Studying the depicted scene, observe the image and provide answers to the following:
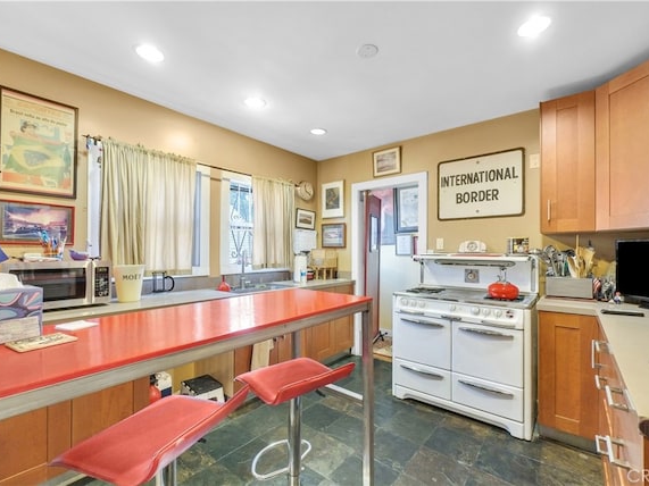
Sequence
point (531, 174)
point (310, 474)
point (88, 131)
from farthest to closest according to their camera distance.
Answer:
point (531, 174) → point (88, 131) → point (310, 474)

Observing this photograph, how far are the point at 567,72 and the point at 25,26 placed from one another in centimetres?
331

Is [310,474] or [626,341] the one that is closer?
[626,341]

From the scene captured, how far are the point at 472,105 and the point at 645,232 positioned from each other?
1.57 metres

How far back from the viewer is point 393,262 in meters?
4.55

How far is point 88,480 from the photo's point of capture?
5.74 feet

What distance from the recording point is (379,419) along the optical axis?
7.50ft

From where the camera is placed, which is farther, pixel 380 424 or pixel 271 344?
pixel 271 344

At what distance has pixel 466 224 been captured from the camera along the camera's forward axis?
2.94m

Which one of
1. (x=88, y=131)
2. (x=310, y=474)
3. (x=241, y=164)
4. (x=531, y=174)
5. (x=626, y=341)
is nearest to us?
(x=626, y=341)

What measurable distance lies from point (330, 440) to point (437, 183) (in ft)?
8.26

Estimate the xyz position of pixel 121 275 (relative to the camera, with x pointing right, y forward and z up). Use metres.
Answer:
(-1.40, 2.08, -0.22)

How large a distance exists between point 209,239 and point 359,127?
6.11 ft

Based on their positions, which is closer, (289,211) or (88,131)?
(88,131)

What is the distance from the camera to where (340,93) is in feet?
7.75

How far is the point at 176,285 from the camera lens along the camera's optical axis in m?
2.69

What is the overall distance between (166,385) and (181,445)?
172 cm

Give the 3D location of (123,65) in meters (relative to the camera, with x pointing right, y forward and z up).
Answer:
(-1.32, 1.99, 1.17)

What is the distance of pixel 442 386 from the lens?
7.74ft

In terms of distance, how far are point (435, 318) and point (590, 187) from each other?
1436 millimetres

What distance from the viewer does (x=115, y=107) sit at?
2.31m

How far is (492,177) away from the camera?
2.78m

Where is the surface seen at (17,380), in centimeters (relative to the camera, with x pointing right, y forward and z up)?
(-55, 55, -25)
